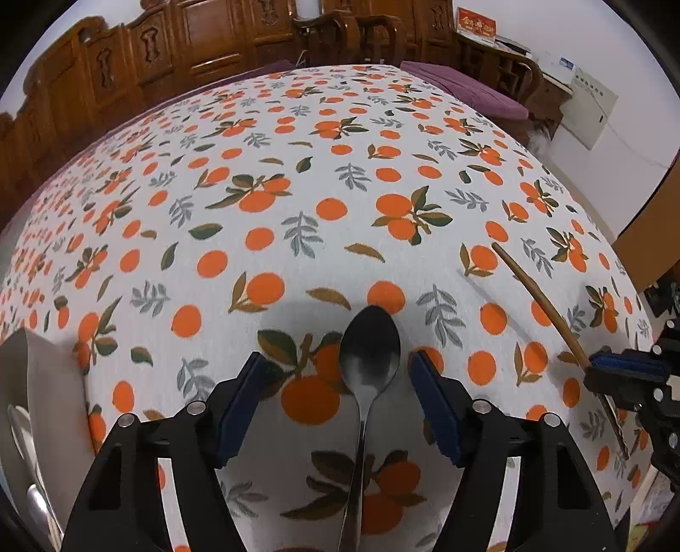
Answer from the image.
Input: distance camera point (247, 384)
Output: About 3.6 in.
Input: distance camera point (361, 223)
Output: About 6.6 in.
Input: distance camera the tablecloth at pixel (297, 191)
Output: About 7.2 in.
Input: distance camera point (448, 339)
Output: About 5.2 in.
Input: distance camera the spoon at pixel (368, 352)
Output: About 4.7 in.
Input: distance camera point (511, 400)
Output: About 4.5 in.
